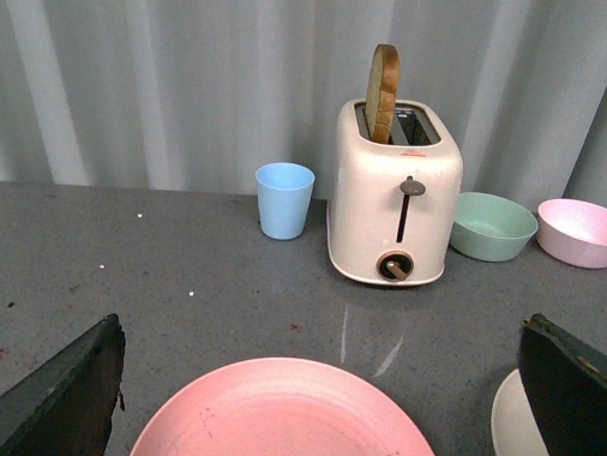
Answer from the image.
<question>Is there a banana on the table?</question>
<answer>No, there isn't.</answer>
<question>How far away does point <302, 54> sit from the point where this was shot?</question>
<answer>approximately 637 millimeters</answer>
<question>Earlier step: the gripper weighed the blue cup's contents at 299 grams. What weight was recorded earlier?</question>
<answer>The recorded weight was 299 grams.</answer>
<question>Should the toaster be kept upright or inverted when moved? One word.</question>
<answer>Upright</answer>
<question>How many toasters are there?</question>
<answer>There is one toaster.</answer>
<question>closer one? point <442, 219> / the pink plate at pixel <283, 442></question>
<answer>the pink plate at pixel <283, 442></answer>
